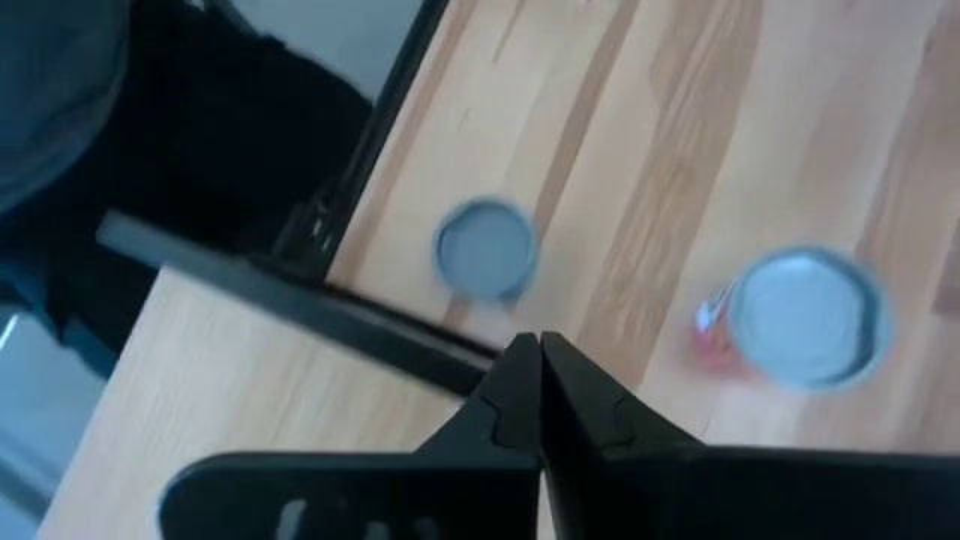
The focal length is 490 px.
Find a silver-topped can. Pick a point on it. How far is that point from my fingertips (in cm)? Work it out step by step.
Where the fingertips would meet: at (534, 355), depth ≈ 10.9 cm
Silver-topped can: at (795, 324), depth ≈ 20.8 cm
Ahead = object depth − fingertip depth = 20.8 − 10.9 = 9.9 cm
Right of the fingertips ≈ 12.3 cm
Down from the fingertips ≈ 0.4 cm
Total distance = √(ahead² + right² + down²) = √(9.9² + 12.3² + 0.4²) = 15.8 cm
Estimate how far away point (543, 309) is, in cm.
31.3
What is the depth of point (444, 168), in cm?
34.8
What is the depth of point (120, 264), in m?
0.600
